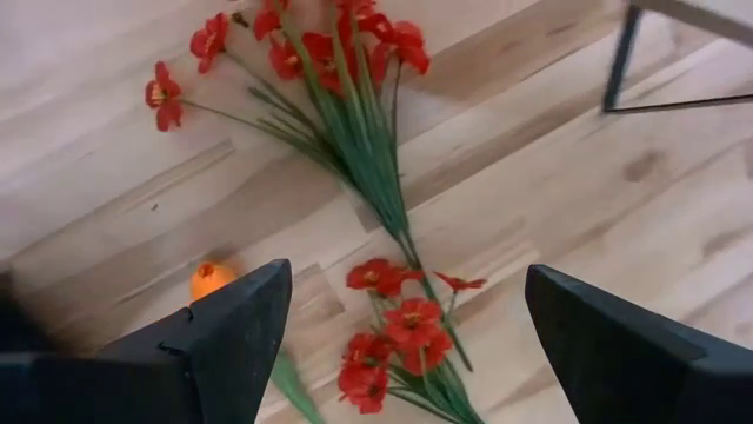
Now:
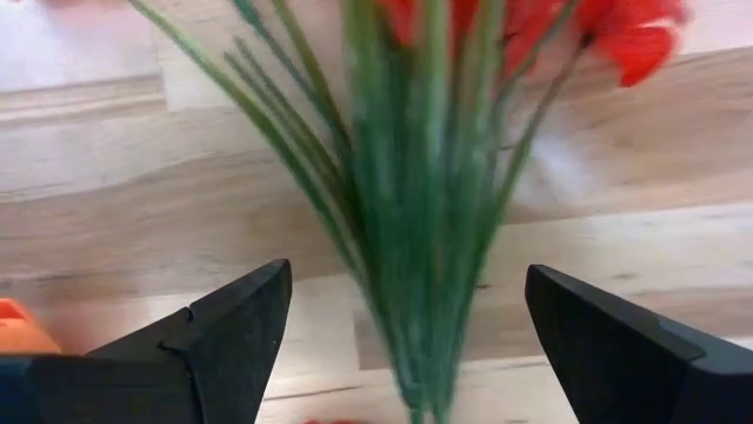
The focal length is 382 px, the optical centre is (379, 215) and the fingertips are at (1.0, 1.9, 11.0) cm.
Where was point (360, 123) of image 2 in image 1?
[330, 126]
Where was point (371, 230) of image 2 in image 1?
[351, 168]
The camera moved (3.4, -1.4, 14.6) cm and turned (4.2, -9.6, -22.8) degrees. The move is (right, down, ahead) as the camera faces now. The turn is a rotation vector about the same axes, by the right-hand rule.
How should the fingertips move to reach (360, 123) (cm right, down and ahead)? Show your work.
Match in image 1: (330, 126)
Lens distortion: small
Without the rotation = (330, 126) rotated by (-4.2, 9.6, 22.8) degrees = (425, 155)
Parallax in x = 425 - 360 = 65 px
Pixels from centre = 425 - 379 = 46 px
Depth = (focal length * move right - pixels from centre * move ahead) / parallax = (382 * 3.4 - 46 * 14.6) / 65 = (1298.8 - 671.6) / 65 = 627.2 / 65 = 9.6 cm
Right of the camera = (x - centre x) * depth / focal length = (360 - 379) * 9.6 / 382 = -0.5 cm
Down from the camera = (y - centre y) * depth / focal length = (123 - 215) * 9.6 / 382 = -2.3 cm
From the fingertips = (right, down, depth) - fingertips = (-0.5, -2.3, 9.6) - (1.0, 1.9, 11.0) = (-1.5, -4.2, -1.4) cm
Between the fingers? no
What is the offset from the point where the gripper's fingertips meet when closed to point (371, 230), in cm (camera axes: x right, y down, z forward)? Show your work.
Match in image 1: (351, 168)
Lens distortion: small
Without the rotation = (351, 168) rotated by (-4.2, 9.6, 22.8) degrees = (428, 201)
Parallax in x = 428 - 371 = 57 px
Pixels from centre = 428 - 379 = 49 px
Depth = (focal length * move right - pixels from centre * move ahead) / parallax = (382 * 3.4 - 49 * 14.6) / 57 = (1298.8 - 715.4) / 57 = 583.4 / 57 = 10.2 cm
Right of the camera = (x - centre x) * depth / focal length = (371 - 379) * 10.2 / 382 = -0.2 cm
Down from the camera = (y - centre y) * depth / focal length = (230 - 215) * 10.2 / 382 = 0.4 cm
From the fingertips = (right, down, depth) - fingertips = (-0.2, 0.4, 10.2) - (1.0, 1.9, 11.0) = (-1.2, -1.5, -0.8) cm
Between the fingers? maybe
